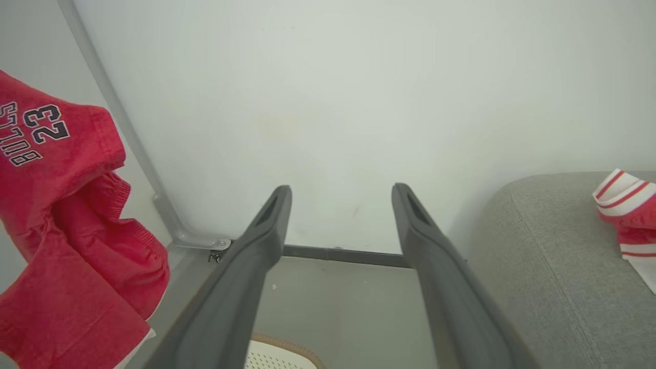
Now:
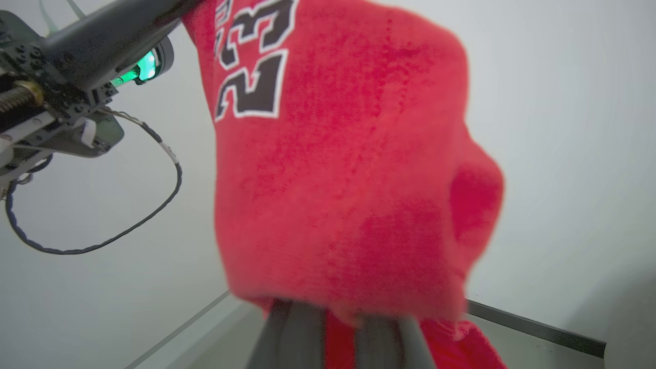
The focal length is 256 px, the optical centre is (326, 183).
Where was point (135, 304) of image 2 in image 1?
out of view
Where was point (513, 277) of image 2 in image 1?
[375, 204]
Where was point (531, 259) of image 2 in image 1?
[385, 185]
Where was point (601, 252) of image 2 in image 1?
[433, 168]
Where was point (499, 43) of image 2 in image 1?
out of view
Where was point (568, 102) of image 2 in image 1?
[394, 31]
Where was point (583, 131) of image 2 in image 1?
[409, 60]
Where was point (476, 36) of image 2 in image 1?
out of view
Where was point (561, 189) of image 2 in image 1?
[398, 118]
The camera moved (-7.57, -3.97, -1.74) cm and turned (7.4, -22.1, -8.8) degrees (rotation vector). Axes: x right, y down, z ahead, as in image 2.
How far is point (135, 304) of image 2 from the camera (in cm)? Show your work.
Same point in image 1: out of view, so can't triangulate
Depth: about 62.9 cm
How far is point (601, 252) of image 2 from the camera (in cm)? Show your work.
Same point in image 1: (433, 168)
Lens distortion: too large to triangulate
Depth: about 41.0 cm
